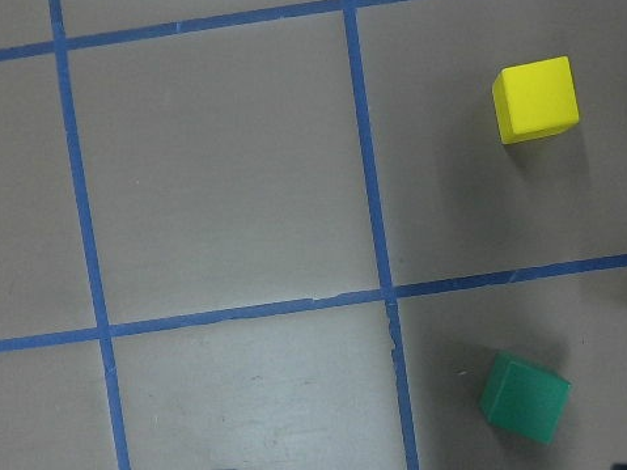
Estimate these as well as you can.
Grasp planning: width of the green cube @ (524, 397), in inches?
The green cube @ (524, 397): about 2.3 inches.

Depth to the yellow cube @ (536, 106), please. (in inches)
Somewhere near 17.4 inches.

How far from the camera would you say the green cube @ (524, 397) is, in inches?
Depth: 17.6 inches.

